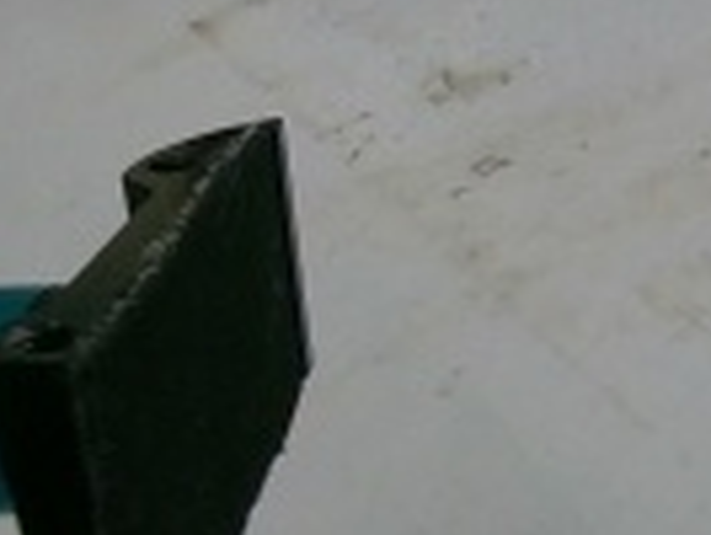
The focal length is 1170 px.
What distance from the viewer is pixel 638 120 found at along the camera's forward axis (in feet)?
0.827

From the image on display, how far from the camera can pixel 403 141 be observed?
0.262 metres

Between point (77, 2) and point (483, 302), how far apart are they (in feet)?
0.530

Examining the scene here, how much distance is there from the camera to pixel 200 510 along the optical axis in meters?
0.088

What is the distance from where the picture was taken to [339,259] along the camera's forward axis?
241 mm

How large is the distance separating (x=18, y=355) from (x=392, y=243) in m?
0.167

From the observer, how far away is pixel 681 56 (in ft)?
0.867

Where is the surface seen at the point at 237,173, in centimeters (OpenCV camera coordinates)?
(-0.9, -0.8, 9.8)

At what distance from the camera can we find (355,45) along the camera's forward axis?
292mm

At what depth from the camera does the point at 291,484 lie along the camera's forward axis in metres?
0.204

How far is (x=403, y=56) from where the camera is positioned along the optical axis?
28.4 cm

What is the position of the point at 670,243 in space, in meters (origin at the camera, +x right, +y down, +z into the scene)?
(0.063, -0.005, 0.224)

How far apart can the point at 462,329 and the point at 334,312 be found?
0.085ft

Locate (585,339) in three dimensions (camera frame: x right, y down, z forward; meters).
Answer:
(0.043, 0.013, 0.212)

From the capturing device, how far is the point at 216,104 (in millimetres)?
285
